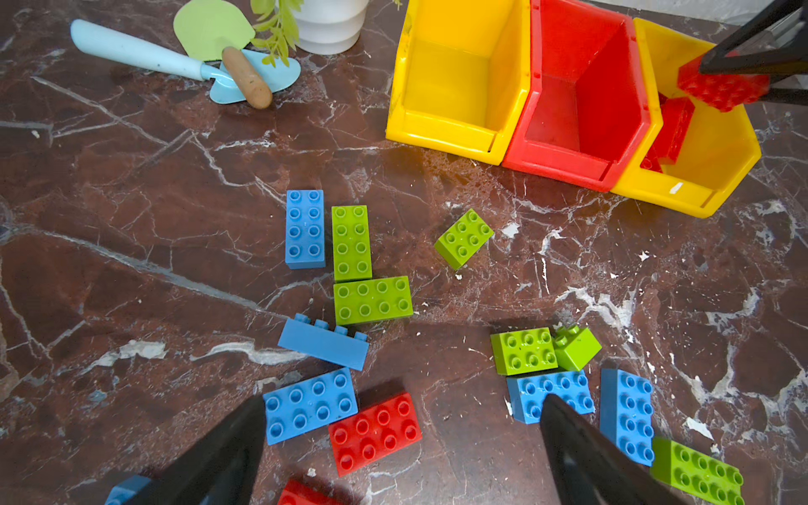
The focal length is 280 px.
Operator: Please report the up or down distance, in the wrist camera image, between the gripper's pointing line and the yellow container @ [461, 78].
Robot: 10.9 centimeters up
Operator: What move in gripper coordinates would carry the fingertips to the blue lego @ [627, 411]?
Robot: 19.4 centimeters right; 13.5 centimeters down; 9.5 centimeters forward
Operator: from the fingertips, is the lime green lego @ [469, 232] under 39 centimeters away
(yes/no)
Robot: yes
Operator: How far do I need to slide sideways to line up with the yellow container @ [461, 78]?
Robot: 7.7 centimeters right
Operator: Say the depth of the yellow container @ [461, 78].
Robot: around 34.8 centimeters
